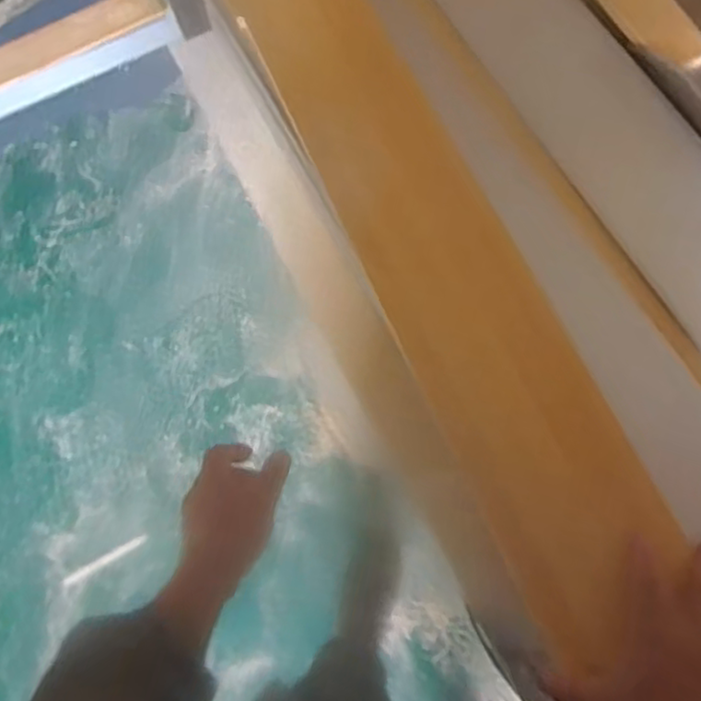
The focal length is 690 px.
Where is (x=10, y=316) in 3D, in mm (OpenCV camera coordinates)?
(-846, -87, 1755)

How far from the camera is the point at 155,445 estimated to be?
1594 millimetres

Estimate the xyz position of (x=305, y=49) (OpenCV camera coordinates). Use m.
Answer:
(-0.048, -0.327, 0.736)

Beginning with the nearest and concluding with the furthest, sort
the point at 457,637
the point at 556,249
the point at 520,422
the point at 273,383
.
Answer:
the point at 520,422 < the point at 556,249 < the point at 457,637 < the point at 273,383

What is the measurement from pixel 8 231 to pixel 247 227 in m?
0.650

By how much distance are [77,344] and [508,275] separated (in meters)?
1.349

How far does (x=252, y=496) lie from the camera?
598 mm

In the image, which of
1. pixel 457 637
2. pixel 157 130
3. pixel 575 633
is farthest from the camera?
pixel 157 130

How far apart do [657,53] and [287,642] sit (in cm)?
121.4

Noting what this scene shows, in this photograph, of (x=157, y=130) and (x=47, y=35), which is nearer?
(x=47, y=35)

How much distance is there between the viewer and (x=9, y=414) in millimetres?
1651

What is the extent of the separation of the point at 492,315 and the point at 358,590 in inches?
37.34

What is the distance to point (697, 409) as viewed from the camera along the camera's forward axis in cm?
61.6

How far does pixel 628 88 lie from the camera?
2.436 feet

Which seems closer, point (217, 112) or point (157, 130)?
point (217, 112)

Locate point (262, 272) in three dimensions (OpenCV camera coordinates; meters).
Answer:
(-0.207, -0.188, 1.646)

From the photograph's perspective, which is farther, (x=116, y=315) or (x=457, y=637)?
(x=116, y=315)

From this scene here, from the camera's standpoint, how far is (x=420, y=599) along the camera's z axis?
1403mm

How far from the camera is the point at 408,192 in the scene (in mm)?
663

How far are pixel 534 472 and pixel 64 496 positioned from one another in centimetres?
129.1

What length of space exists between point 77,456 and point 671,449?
1343 mm

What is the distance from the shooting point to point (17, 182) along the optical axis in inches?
72.92

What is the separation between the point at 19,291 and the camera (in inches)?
69.65
